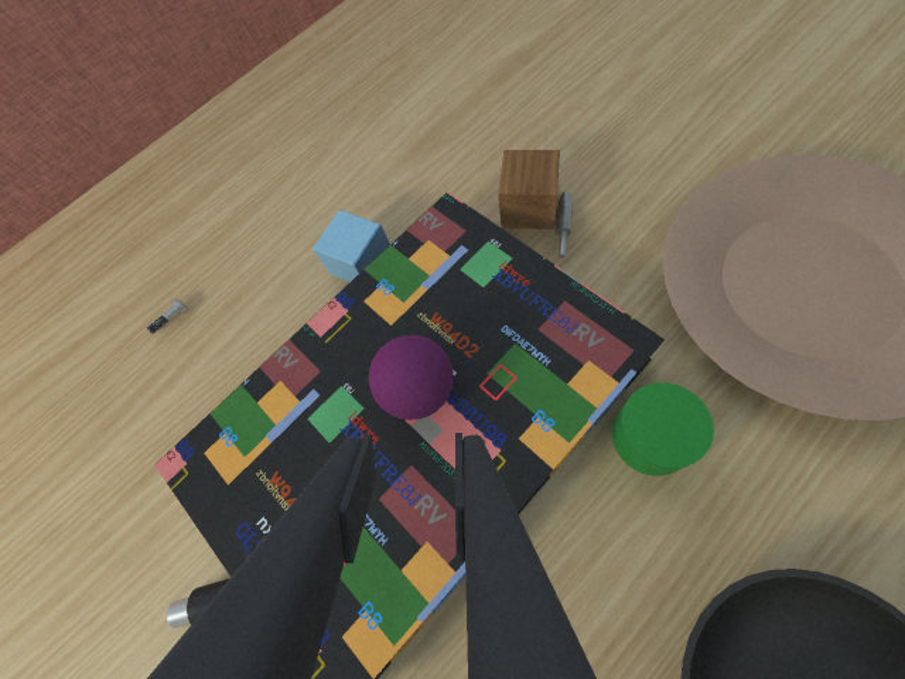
1. The block at pixel x=529, y=188: how do the jaws need to move on all three axes to get there? In cm, please.
Looks like 5.1 cm to the right, 4.9 cm up and 20.2 cm forward.
2. What is the distance that the fingertips are from the book at pixel x=318, y=395? In cm, please.
I estimate 16.2 cm.
3. For alignment with the cylinder at pixel x=662, y=429, is a left correction of the hand required?
Nope
4. Determine whether the plug at pixel x=193, y=604 is positioned to the right of the gripper in the frame.
Nope
5. Does the hand's line of travel pass the plug at pixel x=564, y=221 at a distance of 3 cm or less?
Nope
6. In image space from the wrist cam, does the gripper go up or down toward point x=738, y=194?
Move the hand up.
